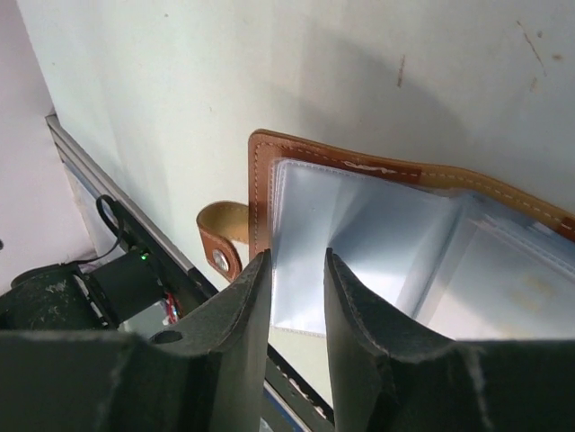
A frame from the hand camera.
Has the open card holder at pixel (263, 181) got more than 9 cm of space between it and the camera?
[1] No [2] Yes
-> [2] Yes
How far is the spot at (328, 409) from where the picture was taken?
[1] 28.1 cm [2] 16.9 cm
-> [1] 28.1 cm
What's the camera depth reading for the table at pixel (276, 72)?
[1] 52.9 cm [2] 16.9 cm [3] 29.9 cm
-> [2] 16.9 cm
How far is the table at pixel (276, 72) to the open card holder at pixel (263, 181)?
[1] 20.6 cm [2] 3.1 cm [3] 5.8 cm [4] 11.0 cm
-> [3] 5.8 cm
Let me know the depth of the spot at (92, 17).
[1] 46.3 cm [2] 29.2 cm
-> [2] 29.2 cm
